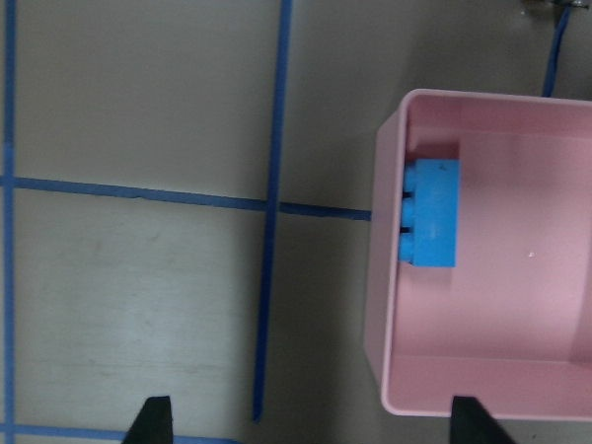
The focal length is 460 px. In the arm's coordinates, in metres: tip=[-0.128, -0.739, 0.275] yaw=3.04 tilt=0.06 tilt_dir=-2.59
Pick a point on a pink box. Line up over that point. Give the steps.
Pink box: pixel (494, 328)
Where the gripper would land: (280, 276)
Error right in the image ≈ 0.211 m
Error up in the image ≈ -0.057 m
Image right, in the arm's axes = (cos(yaw), sin(yaw)) = (cos(3.04), sin(3.04)) = (-0.995, 0.101)
Image up, in the arm's axes = (-sin(yaw), cos(yaw)) = (-0.101, -0.995)
Move = error right × image right + error up × image up = 0.211 × (-0.995, 0.101) + (-0.057) × (-0.101, -0.995) = (-0.204, 0.078) m
New position = tip + move = (-0.128, -0.739) + (-0.204, 0.078) = (-0.332, -0.661) m
Length of the move = √((-0.204)² + 0.078²) = 0.218 m
Lined up before the move (within 0.02 m)? 0.218 ≥ 0.02, so no
